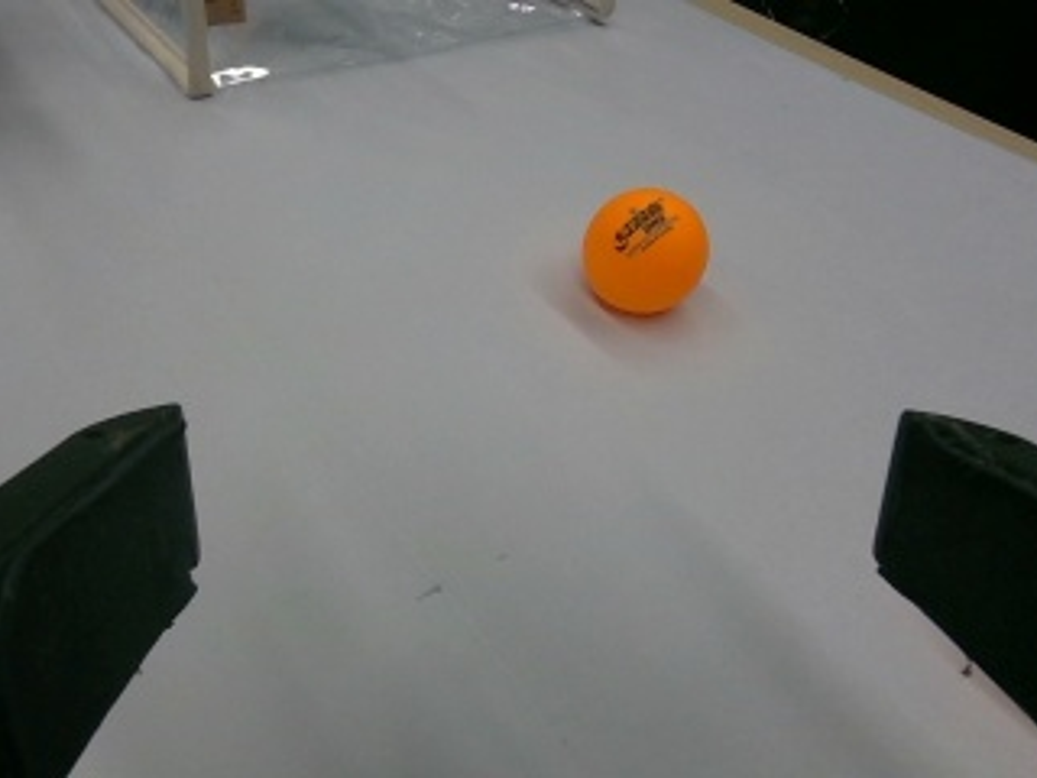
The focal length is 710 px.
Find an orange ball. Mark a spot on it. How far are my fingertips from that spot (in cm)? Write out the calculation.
Where the fingertips would meet: pixel (530, 429), depth ~ 11.2 cm
Orange ball: pixel (646, 247), depth ~ 21.2 cm
Ahead = object depth - fingertip depth = 21.2 - 11.2 = 10.0 cm
Right of the fingertips ~ 4.3 cm
Down from the fingertips ~ -4.9 cm
Straight-line distance = sqrt(ahead**2 + right**2 + down**2) = sqrt(10.0**2 + 4.3**2 + (-4.9)**2) = 11.9 cm
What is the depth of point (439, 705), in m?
0.145
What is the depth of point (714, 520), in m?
0.184
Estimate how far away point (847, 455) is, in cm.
20.5
